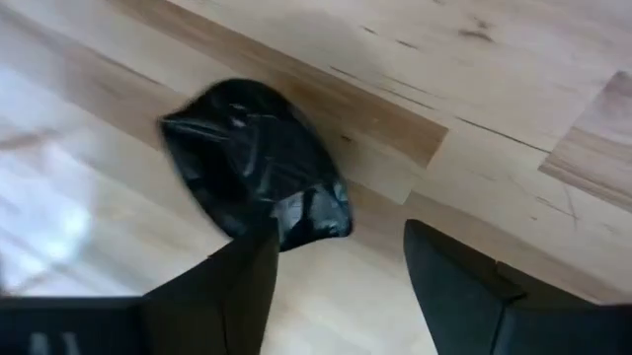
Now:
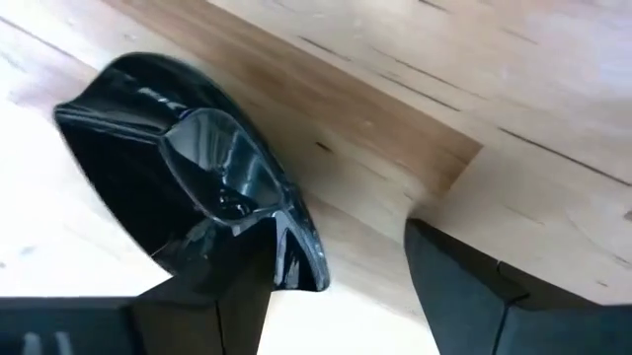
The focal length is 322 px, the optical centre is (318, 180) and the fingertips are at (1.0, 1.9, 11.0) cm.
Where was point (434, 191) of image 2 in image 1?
[420, 163]
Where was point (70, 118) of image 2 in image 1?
[172, 126]
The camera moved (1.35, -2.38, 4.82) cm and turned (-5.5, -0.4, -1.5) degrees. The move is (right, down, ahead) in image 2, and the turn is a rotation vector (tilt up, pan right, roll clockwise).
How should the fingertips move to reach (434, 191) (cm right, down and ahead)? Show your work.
Match in image 1: (420, 163)
Lens distortion: small
With the camera's turn undone = (420, 163) rotated by (5.5, 0.4, 1.5) degrees = (424, 134)
Parallax in y = 134 − 191 = -57 px
Pixels from centre = 134 − 180 = -46 px
Depth = (focal length × move down − pixels from centre × move ahead) / parallax = (322 × (-2.38) − (-46) × 4.82) / (-57) = (-766.36 − (-221.72)) / (-57) = -544.64 / (-57) = 9.6 cm
Right of the camera = (x − centre x) × depth / focal length = (434 − 318) × 9.6 / 322 = 3.5 cm
Down from the camera = (y − centre y) × depth / focal length = (191 − 180) × 9.6 / 322 = 0.3 cm
From the fingertips = (right, down, depth) − fingertips = (3.5, 0.3, 9.6) − (1.0, 1.9, 11.0) = (2.5, -1.6, -1.4) cm
Is that point where the fingertips would close? no
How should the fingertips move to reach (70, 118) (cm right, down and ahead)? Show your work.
Match in image 1: (172, 126)
Lens distortion: small
With the camera's turn undone = (172, 126) rotated by (5.5, 0.4, 1.5) degrees = (173, 90)
Parallax in x = 173 − 70 = 103 px
Pixels from centre = 173 − 318 = -145 px
Depth = (focal length × move right − pixels from centre × move ahead) / parallax = (322 × 1.35 − (-145) × 4.82) / 103 = (434.7 − (-698.9)) / 103 = 1133.6 / 103 = 11.0 cm
Right of the camera = (x − centre x) × depth / focal length = (70 − 318) × 11.0 / 322 = -8.5 cm
Down from the camera = (y − centre y) × depth / focal length = (118 − 180) × 11.0 / 322 = -2.1 cm
From the fingertips = (right, down, depth) − fingertips = (-8.5, -2.1, 11.0) − (1.0, 1.9, 11.0) = (-9.5, -4.0, 0.0) cm
Is that point where the fingertips would close? no
